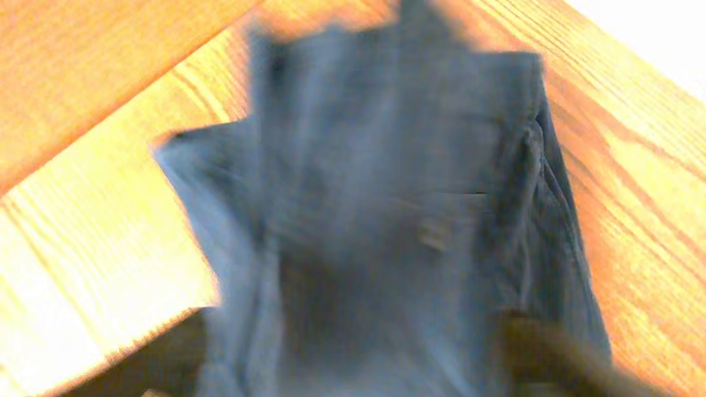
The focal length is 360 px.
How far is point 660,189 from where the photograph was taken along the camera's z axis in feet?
1.062

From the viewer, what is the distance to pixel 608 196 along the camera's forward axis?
1.057 ft

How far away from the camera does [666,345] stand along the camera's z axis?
289mm

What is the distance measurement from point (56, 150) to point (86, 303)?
0.486ft

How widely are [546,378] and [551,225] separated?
277 mm

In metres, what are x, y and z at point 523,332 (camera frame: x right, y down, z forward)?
(0.037, 0.029, 0.078)

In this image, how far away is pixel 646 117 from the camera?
0.342 meters

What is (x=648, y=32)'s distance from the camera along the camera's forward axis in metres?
0.337

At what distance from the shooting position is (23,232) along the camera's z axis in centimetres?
31.2

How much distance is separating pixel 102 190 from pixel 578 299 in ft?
1.392

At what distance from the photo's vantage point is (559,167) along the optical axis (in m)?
0.325

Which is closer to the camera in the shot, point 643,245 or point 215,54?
point 643,245

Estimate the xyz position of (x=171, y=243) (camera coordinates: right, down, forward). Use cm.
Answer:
(-16.0, 3.8, 30.9)

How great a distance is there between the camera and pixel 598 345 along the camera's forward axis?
11.21 inches

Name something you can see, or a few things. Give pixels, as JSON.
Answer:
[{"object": "small pale label", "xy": [432, 234]}, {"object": "navy cloth", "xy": [386, 188]}]

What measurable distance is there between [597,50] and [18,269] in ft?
1.903

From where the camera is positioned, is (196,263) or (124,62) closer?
(196,263)

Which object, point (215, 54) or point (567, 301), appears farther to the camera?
point (215, 54)
